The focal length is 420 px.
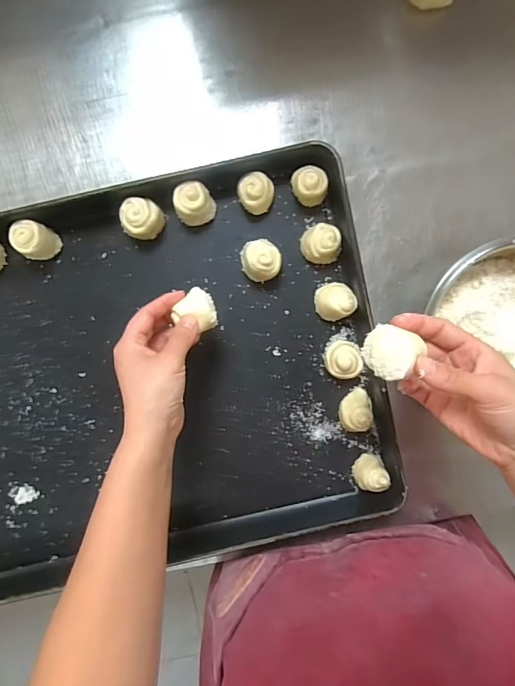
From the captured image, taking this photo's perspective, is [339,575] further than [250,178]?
No

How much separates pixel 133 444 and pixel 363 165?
369 mm

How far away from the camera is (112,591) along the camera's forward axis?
11.68 inches

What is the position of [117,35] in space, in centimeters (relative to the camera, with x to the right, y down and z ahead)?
(-14.7, -32.2, 44.1)

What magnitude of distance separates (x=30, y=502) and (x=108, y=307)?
0.812 feet

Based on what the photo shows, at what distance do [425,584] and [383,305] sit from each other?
273 mm

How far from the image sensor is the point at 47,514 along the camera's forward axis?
499 mm

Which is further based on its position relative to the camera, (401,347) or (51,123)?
(51,123)

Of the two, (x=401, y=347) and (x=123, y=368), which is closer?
(x=401, y=347)

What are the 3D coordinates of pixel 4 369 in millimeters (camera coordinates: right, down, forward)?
(-286, 30, 476)

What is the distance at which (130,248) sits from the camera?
46.5 cm

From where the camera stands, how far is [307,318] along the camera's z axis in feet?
1.561

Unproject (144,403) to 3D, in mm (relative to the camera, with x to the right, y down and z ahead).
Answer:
(-91, 48, 340)

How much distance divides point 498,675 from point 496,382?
0.173m

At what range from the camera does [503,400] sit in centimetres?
29.1

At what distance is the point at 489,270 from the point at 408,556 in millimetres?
296

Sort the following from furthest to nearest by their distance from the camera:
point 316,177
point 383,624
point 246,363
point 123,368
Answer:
point 246,363
point 316,177
point 123,368
point 383,624

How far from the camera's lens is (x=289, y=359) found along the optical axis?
1.577 feet

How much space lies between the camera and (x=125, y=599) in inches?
11.74

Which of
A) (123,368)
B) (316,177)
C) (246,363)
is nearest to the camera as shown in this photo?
(123,368)

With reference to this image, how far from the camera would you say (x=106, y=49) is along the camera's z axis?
1.448 ft

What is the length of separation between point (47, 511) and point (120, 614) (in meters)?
0.255
